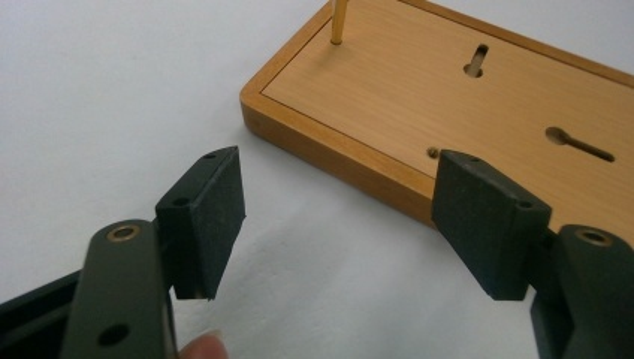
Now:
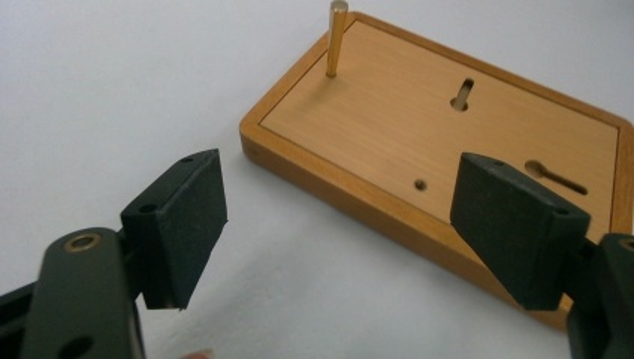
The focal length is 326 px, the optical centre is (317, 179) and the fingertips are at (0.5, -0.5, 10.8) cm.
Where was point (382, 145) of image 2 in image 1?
[391, 113]
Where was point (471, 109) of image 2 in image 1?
[486, 76]
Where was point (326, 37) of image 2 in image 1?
[331, 4]
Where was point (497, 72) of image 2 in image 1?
[513, 38]
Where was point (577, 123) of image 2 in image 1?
[601, 88]
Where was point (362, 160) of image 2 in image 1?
[371, 128]
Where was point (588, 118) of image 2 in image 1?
[613, 83]
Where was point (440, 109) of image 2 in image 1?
[453, 76]
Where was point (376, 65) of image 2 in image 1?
[383, 32]
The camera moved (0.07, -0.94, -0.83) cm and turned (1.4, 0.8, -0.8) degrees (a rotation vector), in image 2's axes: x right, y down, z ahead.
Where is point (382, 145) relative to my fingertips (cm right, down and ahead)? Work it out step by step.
Same point in image 1: (391, 113)
Lens distortion: small
Corrected for the turn = (391, 113) rotated by (-1.4, -0.8, 0.8) degrees = (387, 122)
Parallax in y = 122 - 145 = -23 px
Pixels from centre = 122 - 179 = -57 px
Depth = (focal length * move down - pixels from centre * move ahead) / parallax = (326 * (-0.94) - (-57) * (-0.83)) / (-23) = (-306.44 - 47.31) / (-23) = -353.75 / (-23) = 15.4 cm
Right of the camera = (x - centre x) * depth / focal length = (382 - 317) * 15.4 / 326 = 3.1 cm
Down from the camera = (y - centre y) * depth / focal length = (145 - 179) * 15.4 / 326 = -1.6 cm
Offset = (right, down, depth) - fingertips = (3.1, -1.6, 15.4) - (0.5, -0.5, 10.8) = (2.6, -1.1, 4.6) cm
Between the fingers? no
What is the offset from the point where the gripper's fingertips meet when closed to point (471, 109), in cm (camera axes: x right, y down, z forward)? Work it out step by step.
Same point in image 1: (486, 76)
Lens distortion: small, but the shift is too small to rely on once the turn is undone
Estimated depth ~ 16.8 cm
Right of the camera = (x - centre x) * depth / focal length = (471 - 317) * 16.8 / 326 = 7.9 cm
Down from the camera = (y - centre y) * depth / focal length = (109 - 179) * 16.8 / 326 = -3.6 cm
Offset = (right, down, depth) - fingertips = (7.9, -3.6, 16.8) - (0.5, -0.5, 10.8) = (7.4, -3.1, 6.0) cm
Between the fingers? no
